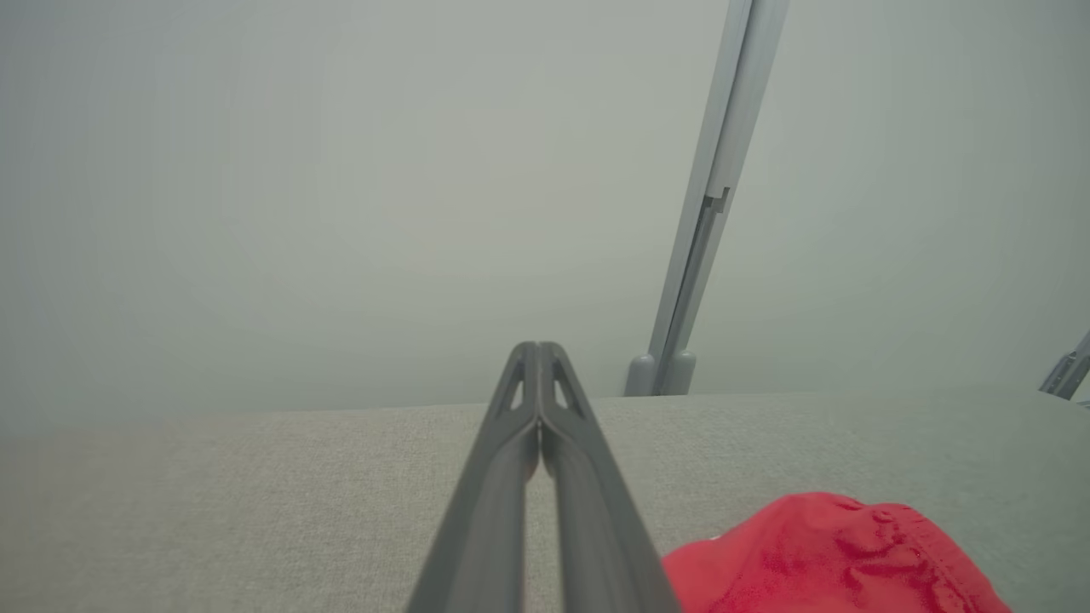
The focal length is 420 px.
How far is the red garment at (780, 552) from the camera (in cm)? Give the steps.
Physical span ~ 13.4 cm
Endpoints: (672, 552), (963, 552)
Span in the image = 963 - 672 = 291 px
Depth = focal length * physical span / span in the image = 420 * 13.4 / 291 = 19.3 cm
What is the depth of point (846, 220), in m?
0.61
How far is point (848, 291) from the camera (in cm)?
66.9
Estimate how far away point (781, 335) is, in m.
0.70
